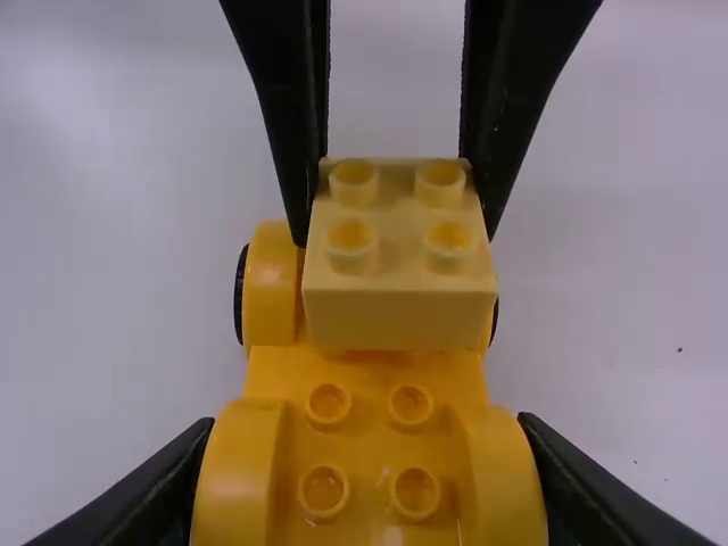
Question: What's farther from the viewpoint: point (345, 133) or the pale block near (398, 290)?
Answer: point (345, 133)

Question: Guess how far point (676, 73) is from the lens. Answer in mm.
Answer: 233mm

Question: Give the 3D distance separating point (43, 71) and the pale block near (398, 290). Answer in mm.
Answer: 218mm

Question: How far does point (230, 431) lie from the point of view of this shot? Answer in mm.
Answer: 76mm

